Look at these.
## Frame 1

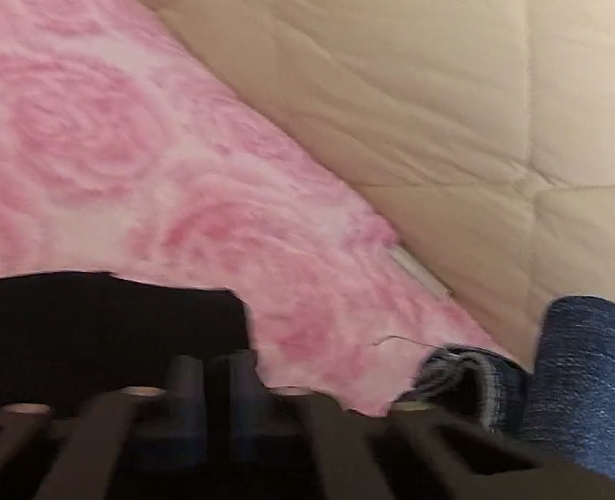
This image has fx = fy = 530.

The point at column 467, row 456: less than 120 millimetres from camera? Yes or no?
yes
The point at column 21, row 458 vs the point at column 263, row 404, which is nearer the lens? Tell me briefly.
Should be the point at column 21, row 458.
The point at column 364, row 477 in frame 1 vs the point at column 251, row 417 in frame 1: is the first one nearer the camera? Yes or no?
yes
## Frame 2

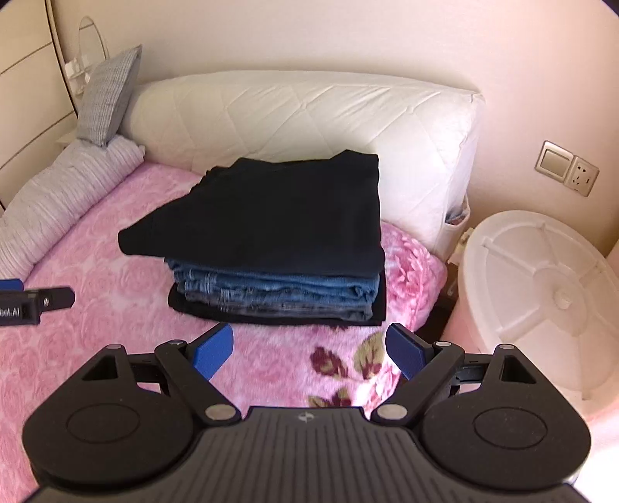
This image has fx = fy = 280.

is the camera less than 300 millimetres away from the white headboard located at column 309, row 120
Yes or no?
no
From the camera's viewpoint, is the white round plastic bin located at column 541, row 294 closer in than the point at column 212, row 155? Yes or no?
yes
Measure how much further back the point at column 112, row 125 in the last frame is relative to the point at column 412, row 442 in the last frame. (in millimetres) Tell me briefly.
Close to 769 millimetres.
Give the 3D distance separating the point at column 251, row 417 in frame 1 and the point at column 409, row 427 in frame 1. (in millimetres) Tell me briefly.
roughly 29 millimetres
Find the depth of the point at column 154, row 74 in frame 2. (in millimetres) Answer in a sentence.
I'd estimate 892 millimetres.
